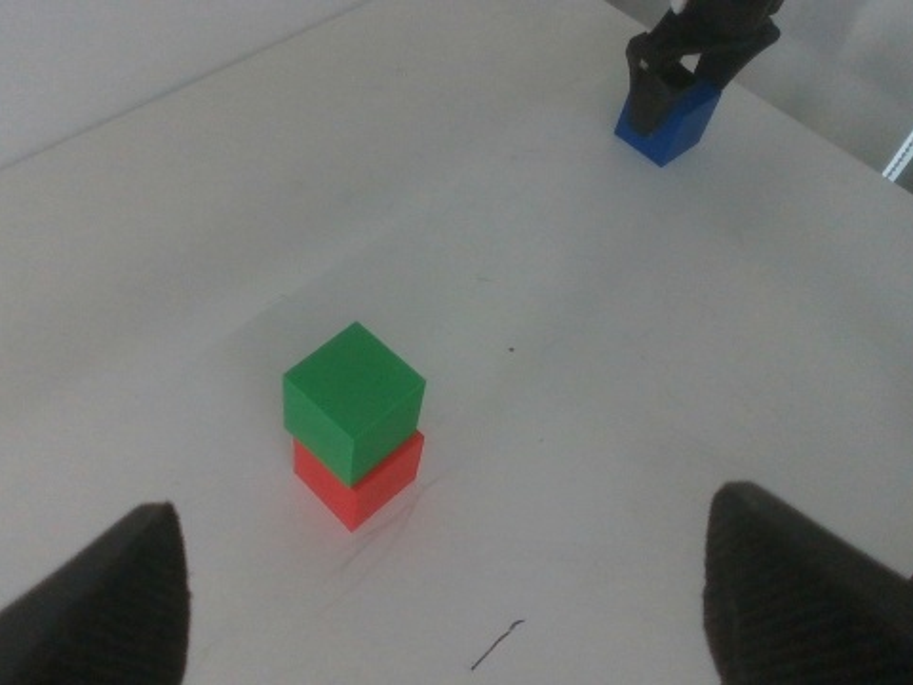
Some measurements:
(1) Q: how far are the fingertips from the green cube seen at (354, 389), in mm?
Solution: 292 mm.
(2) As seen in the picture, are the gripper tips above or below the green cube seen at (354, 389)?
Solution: Below.
